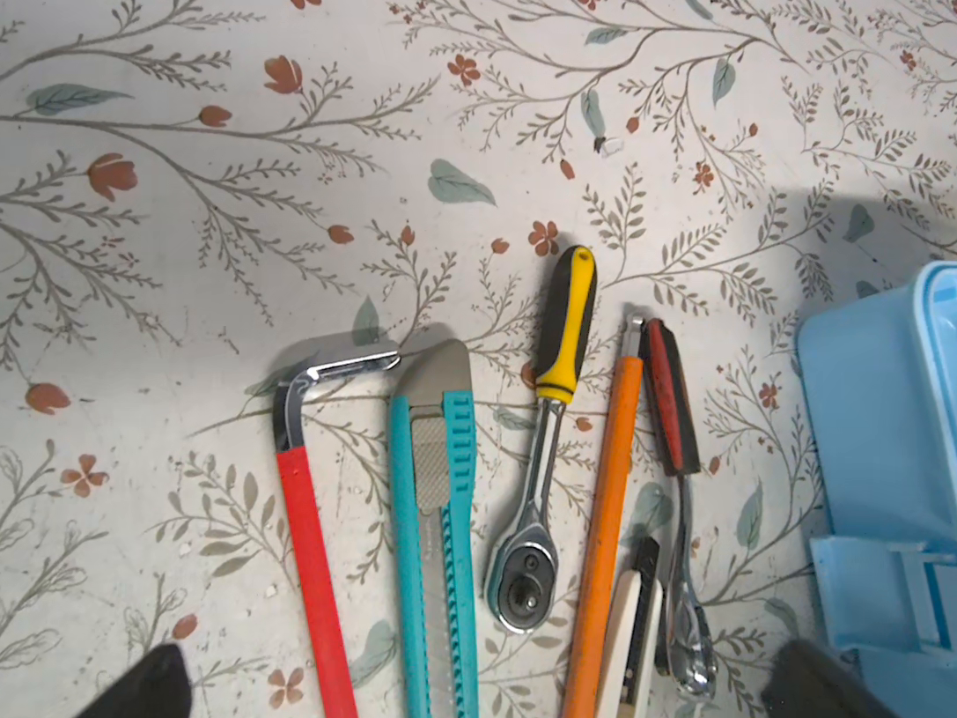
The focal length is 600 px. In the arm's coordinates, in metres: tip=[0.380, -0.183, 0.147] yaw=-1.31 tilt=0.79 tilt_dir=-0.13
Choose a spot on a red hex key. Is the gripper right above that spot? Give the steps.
Red hex key: at (319, 586)
Going straight down, the gripper lands at: (340, 581)
Gap right in the picture ≈ -0.009 m
Gap up in the picture ≈ -0.001 m
Picture right, in the arm's axes = (cos(yaw), sin(yaw)) = (cos(-1.31), sin(-1.31)) = (0.258, -0.966)
Picture up, in the arm's axes = (-sin(yaw), cos(yaw)) = (0.966, 0.258)
Move = gap right · picture right + gap up · picture up = -0.009 · (0.258, -0.966) + (-0.001) · (0.966, 0.258) = (-0.003, 0.008) m
Target = tip + move = (0.380, -0.183) + (-0.003, 0.008) = (0.377, -0.175) m
Distance to move = √((-0.003)² + 0.008²) = 0.009 m
Lined up (within 0.02 m)? 0.009 < 0.02, so yes
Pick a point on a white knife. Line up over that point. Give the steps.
White knife: at (627, 678)
Going straight down, the gripper lands at: (340, 581)
Gap right in the picture ≈ 0.116 m
Gap up in the picture ≈ -0.040 m
Picture right, in the arm's axes = (cos(yaw), sin(yaw)) = (cos(-1.31), sin(-1.31)) = (0.258, -0.966)
Picture up, in the arm's axes = (-sin(yaw), cos(yaw)) = (0.966, 0.258)
Move = gap right · picture right + gap up · picture up = 0.116 · (0.258, -0.966) + (-0.040) · (0.966, 0.258) = (-0.009, -0.122) m
Target = tip + move = (0.380, -0.183) + (-0.009, -0.122) = (0.371, -0.305) m
Distance to move = √((-0.009)² + (-0.122)²) = 0.122 m
Lined up before moving (within 0.02 m)? 0.122 ≥ 0.02, so no
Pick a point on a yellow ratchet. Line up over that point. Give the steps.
Yellow ratchet: at (548, 449)
Going straight down, the gripper lands at: (340, 581)
Gap right in the picture ≈ 0.079 m
Gap up in the picture ≈ 0.044 m
Picture right, in the arm's axes = (cos(yaw), sin(yaw)) = (cos(-1.31), sin(-1.31)) = (0.258, -0.966)
Picture up, in the arm's axes = (-sin(yaw), cos(yaw)) = (0.966, 0.258)
Move = gap right · picture right + gap up · picture up = 0.079 · (0.258, -0.966) + 0.044 · (0.966, 0.258) = (0.063, -0.065) m
Target = tip + move = (0.380, -0.183) + (0.063, -0.065) = (0.443, -0.248) m
Distance to move = √(0.063² + (-0.065)²) = 0.091 m
Lined up before moving (within 0.02 m)? 0.091 ≥ 0.02, so no
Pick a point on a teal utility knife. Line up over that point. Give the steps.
Teal utility knife: at (438, 586)
Going straight down, the gripper lands at: (340, 581)
Gap right in the picture ≈ 0.034 m
Gap up in the picture ≈ -0.003 m
Picture right, in the arm's axes = (cos(yaw), sin(yaw)) = (cos(-1.31), sin(-1.31)) = (0.258, -0.966)
Picture up, in the arm's axes = (-sin(yaw), cos(yaw)) = (0.966, 0.258)
Move = gap right · picture right + gap up · picture up = 0.034 · (0.258, -0.966) + (-0.003) · (0.966, 0.258) = (0.006, -0.034) m
Target = tip + move = (0.380, -0.183) + (0.006, -0.034) = (0.386, -0.217) m
Distance to move = √(0.006² + (-0.034)²) = 0.035 m
Lined up before moving (within 0.02 m)? 0.035 ≥ 0.02, so no
